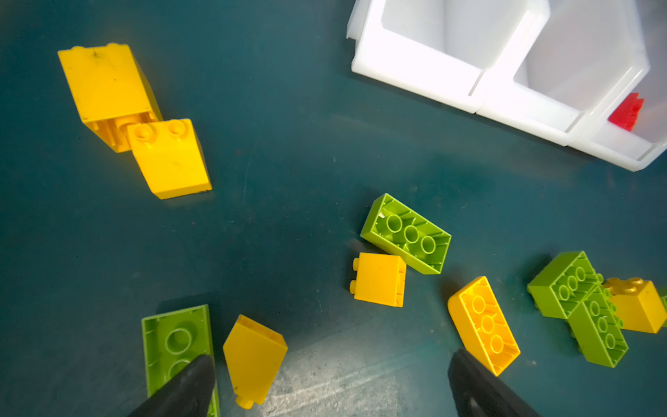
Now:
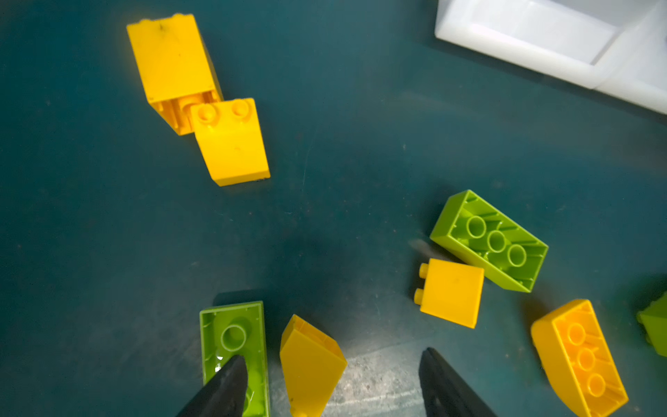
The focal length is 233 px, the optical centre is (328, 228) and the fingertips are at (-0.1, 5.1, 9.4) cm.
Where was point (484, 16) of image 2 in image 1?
[385, 57]
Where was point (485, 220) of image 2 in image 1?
[401, 217]
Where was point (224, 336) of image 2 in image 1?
[168, 341]
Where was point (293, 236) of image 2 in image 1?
[236, 241]
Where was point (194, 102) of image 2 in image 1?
[131, 122]
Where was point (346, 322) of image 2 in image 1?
[291, 317]
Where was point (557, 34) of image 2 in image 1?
[441, 73]
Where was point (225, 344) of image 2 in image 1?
[169, 348]
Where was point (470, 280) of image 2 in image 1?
[391, 266]
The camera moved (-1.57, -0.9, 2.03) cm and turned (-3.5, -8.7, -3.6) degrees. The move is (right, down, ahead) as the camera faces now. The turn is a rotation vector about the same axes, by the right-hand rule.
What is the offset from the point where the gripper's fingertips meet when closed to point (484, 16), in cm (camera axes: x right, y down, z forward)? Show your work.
Same point in image 1: (385, 57)
Lens distortion: small
With the camera's turn undone = (385, 57) rotated by (3.5, 8.7, 3.6) degrees = (441, 29)
Parallax in x = 441 − 484 = -43 px
Pixels from centre = 441 − 328 = 113 px
Depth = (focal length × move right − pixels from centre × move ahead) / parallax = (233 × (-1.57) − 113 × 2.03) / (-43) = (-365.81 − 229.39) / (-43) = -595.2 / (-43) = 13.8 cm
Right of the camera ≈ 9.2 cm
Down from the camera ≈ -11.7 cm
From the fingertips = (right, down, depth) − fingertips = (9.2, -11.7, 13.8) − (-0.1, 5.1, 9.4) = (9.3, -16.8, 4.4) cm
Between the fingers? no
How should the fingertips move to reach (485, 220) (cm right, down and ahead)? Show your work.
Same point in image 1: (401, 217)
Lens distortion: small
With the camera's turn undone = (401, 217) rotated by (3.5, 8.7, 3.6) degrees = (444, 208)
Parallax in x = 444 − 485 = -41 px
Pixels from centre = 444 − 328 = 116 px
Depth = (focal length × move right − pixels from centre × move ahead) / parallax = (233 × (-1.57) − 116 × 2.03) / (-41) = (-365.81 − 235.48) / (-41) = -601.29 / (-41) = 14.7 cm
Right of the camera = (x − centre x) × depth / focal length = (485 − 328) × 14.7 / 233 = 9.9 cm
Down from the camera = (y − centre y) × depth / focal length = (220 − 228) × 14.7 / 233 = -0.5 cm
From the fingertips = (right, down, depth) − fingertips = (9.9, -0.5, 14.7) − (-0.1, 5.1, 9.4) = (10.0, -5.6, 5.3) cm
Between the fingers? no
